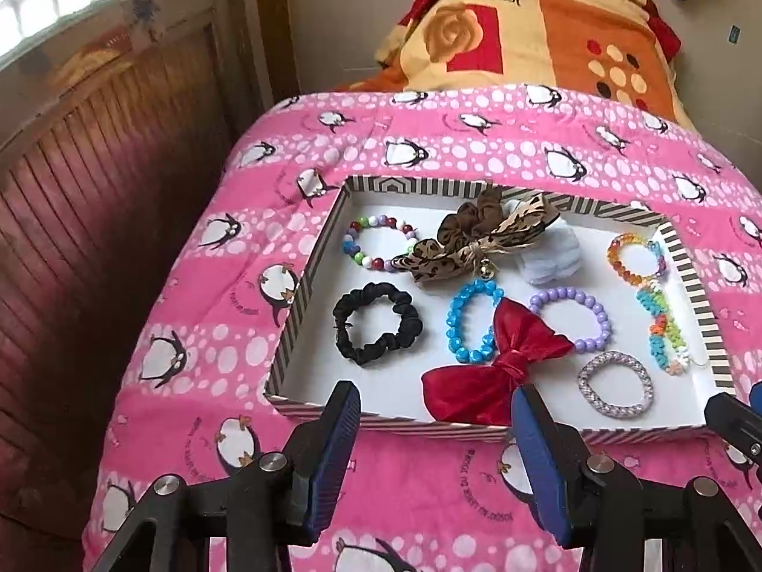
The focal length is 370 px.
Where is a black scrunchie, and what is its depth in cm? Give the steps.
Pixel: (353, 300)
Edge pixels: (336, 335), (412, 306)
Span in pixels = √((412 - 336)² + (335 - 306)²) = 81 px
True span ≈ 6.0 cm
Depth = focal length × true span / span in pixels = 370 × 6.0 / 81 = 27.4 cm
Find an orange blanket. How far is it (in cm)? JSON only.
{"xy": [497, 18], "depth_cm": 47.6}
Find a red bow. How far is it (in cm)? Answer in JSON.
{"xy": [460, 393], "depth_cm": 22.5}
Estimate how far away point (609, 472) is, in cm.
7.2
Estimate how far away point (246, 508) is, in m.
0.060
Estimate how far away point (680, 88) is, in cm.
63.8
